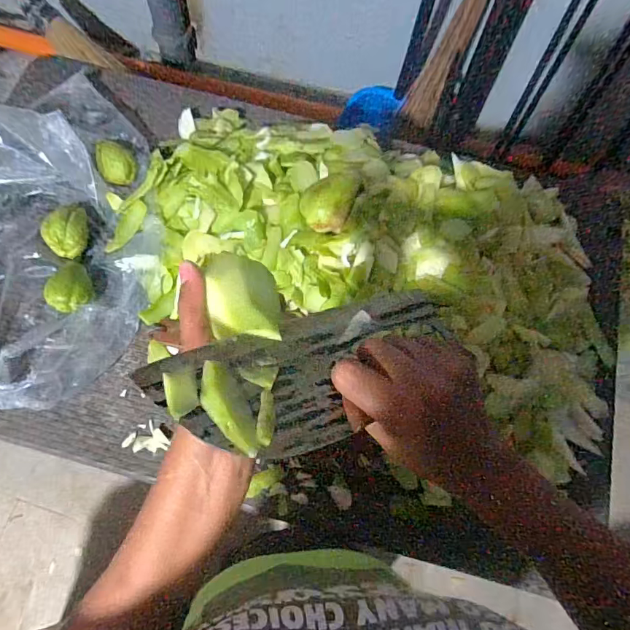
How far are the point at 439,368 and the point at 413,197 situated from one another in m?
0.258

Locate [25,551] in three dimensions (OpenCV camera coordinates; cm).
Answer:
(-82.9, 68.1, 114.7)

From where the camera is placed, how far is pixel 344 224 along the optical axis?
71.8 cm

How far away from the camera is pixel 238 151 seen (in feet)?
2.519

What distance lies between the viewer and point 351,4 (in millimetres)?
1272

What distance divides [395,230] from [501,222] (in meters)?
0.154

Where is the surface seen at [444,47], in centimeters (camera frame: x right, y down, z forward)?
(30.5, -62.9, 118.4)

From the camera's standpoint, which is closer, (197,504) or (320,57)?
(197,504)

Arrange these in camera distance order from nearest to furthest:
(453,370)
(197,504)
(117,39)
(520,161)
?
1. (197,504)
2. (453,370)
3. (520,161)
4. (117,39)

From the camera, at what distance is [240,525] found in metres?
0.596

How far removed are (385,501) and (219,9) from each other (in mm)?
1401

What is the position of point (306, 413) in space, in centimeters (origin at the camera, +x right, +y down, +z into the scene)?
(-0.6, 5.9, 25.5)

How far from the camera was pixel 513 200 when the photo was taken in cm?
70.3

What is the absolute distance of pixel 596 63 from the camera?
114.6cm

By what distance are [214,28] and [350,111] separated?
466mm

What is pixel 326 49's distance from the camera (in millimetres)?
1357

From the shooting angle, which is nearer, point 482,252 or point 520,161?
point 482,252

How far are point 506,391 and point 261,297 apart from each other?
19.81 inches

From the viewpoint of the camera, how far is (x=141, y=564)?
0.259m

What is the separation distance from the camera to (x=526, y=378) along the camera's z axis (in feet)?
2.189

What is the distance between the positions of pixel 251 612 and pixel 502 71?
137.2 centimetres

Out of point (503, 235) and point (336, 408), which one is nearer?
point (336, 408)

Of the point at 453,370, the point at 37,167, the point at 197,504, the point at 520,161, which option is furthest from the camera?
the point at 520,161
